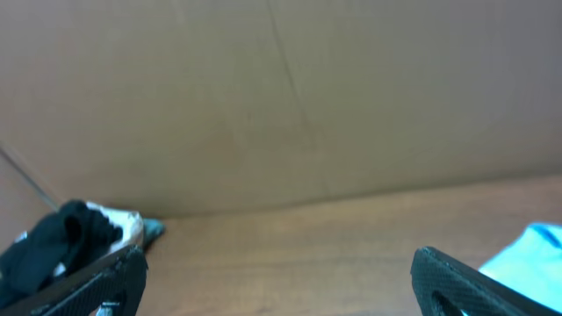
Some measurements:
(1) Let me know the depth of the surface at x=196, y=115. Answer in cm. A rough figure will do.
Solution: About 58 centimetres.
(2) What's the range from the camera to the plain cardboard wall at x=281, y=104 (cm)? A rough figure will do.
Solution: About 53 centimetres.
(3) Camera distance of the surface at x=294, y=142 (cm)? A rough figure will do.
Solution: About 57 centimetres.
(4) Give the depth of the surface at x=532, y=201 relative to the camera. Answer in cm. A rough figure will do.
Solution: About 47 centimetres.
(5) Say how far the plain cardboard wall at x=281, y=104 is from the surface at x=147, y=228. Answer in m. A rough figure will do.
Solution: About 0.47 metres.
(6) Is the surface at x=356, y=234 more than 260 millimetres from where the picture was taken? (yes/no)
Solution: Yes.
